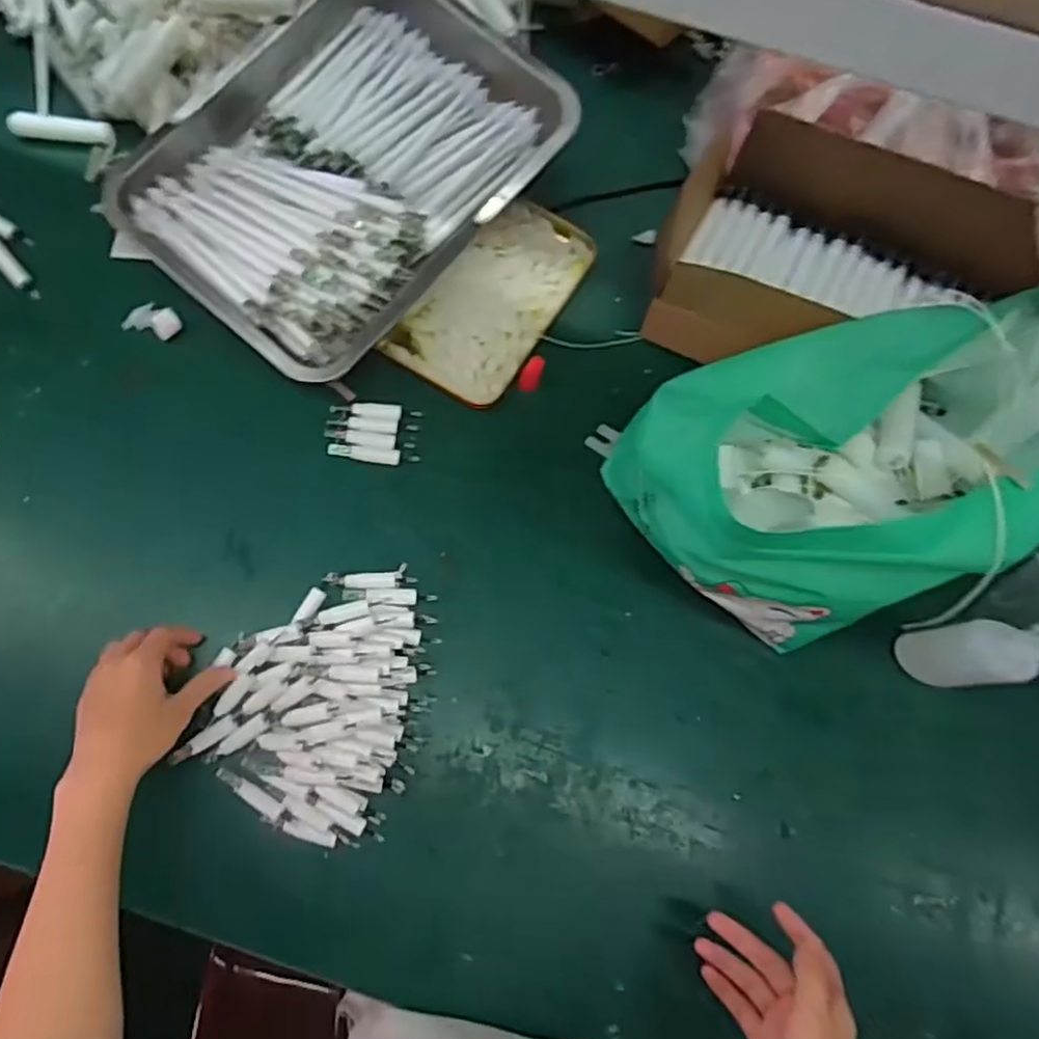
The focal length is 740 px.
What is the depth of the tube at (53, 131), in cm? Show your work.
Opposite edges: (5, 123), (115, 136)
Actual span ≈ 10.2 cm
Span in the image = √((115 − 5)² + (136 − 123)²) = 111 px
Distance = focal length × actual span ÷ span in the image = 740 × 10.2 ÷ 111 = 68.0 cm
